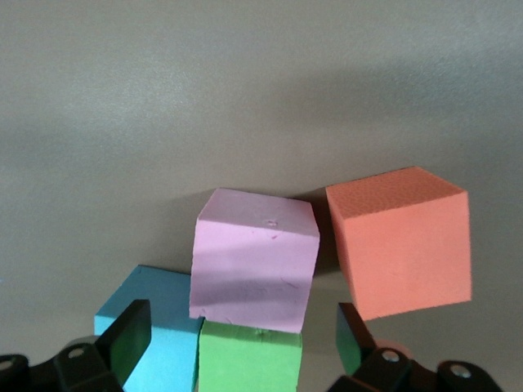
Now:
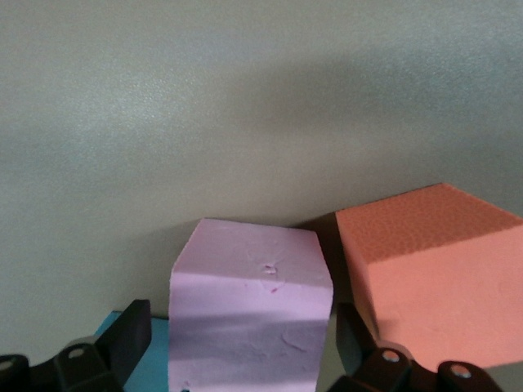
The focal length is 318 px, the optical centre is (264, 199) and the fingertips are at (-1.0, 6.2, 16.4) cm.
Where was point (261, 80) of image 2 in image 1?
[272, 79]
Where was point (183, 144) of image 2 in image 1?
[205, 125]
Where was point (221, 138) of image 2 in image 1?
[235, 122]
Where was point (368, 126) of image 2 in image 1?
[357, 117]
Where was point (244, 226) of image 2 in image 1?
[252, 195]
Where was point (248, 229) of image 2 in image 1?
[255, 197]
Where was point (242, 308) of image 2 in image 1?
[250, 250]
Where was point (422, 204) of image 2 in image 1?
[393, 181]
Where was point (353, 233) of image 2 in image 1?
[337, 200]
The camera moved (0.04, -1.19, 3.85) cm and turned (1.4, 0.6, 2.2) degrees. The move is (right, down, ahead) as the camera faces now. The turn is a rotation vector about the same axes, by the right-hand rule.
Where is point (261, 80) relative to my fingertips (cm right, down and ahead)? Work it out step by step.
Same point in image 1: (272, 79)
Lens distortion: small
With the camera's turn undone = (272, 79) rotated by (-1.4, -0.6, -2.2) degrees = (264, 88)
Parallax in y = 88 - 80 = 8 px, too small to triangulate
Depth ≈ 15.6 cm
Right of the camera = (x - centre x) × depth / focal length = (261 - 264) × 15.6 / 318 = -0.1 cm
Down from the camera = (y - centre y) × depth / focal length = (80 - 199) × 15.6 / 318 = -5.8 cm
Offset = (right, down, depth) - fingertips = (-0.1, -5.8, 15.6) - (-1.0, 6.2, 16.4) = (0.9, -12.0, -0.8) cm
Would the fingertips close on that exact spot? no
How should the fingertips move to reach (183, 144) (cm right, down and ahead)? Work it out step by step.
Same point in image 1: (205, 125)
Lens distortion: small
With the camera's turn undone = (205, 125) rotated by (-1.4, -0.6, -2.2) degrees = (199, 135)
Parallax in x = 199 - 183 = 16 px
Pixels from centre = 199 - 264 = -65 px
Depth = (focal length × move right - pixels from centre × move ahead) / parallax = (318 × 0.04 - (-65) × 3.85) / 16 = (12.72 - (-250.25)) / 16 = 262.97 / 16 = 16.4 cm
Right of the camera = (x - centre x) × depth / focal length = (183 - 264) × 16.4 / 318 = -4.2 cm
Down from the camera = (y - centre y) × depth / focal length = (144 - 199) × 16.4 / 318 = -2.8 cm
Offset = (right, down, depth) - fingertips = (-4.2, -2.8, 16.4) - (-1.0, 6.2, 16.4) = (-3.2, -9.0, 0.0) cm
Would the fingertips close on that exact spot? no
